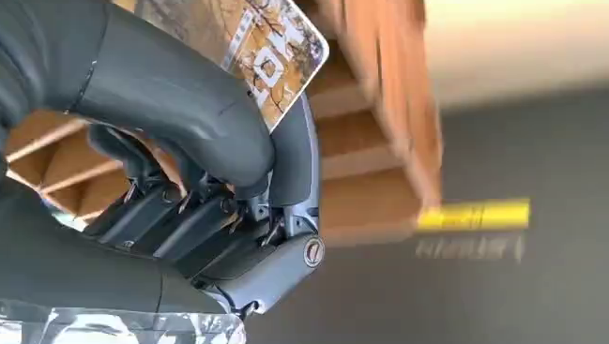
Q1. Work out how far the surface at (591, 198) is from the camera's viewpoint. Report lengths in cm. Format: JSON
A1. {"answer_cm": 24.1}

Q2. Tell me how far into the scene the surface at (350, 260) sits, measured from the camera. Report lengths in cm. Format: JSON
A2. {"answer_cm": 26.9}

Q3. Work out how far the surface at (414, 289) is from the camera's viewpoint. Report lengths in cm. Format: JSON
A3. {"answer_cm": 24.2}

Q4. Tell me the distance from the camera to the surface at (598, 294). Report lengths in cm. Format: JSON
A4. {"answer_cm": 20.8}

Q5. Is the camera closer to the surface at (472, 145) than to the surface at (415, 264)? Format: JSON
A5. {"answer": false}

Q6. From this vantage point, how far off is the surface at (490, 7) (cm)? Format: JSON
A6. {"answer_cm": 22.0}

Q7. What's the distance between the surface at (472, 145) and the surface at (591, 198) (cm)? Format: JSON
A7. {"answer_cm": 8.0}

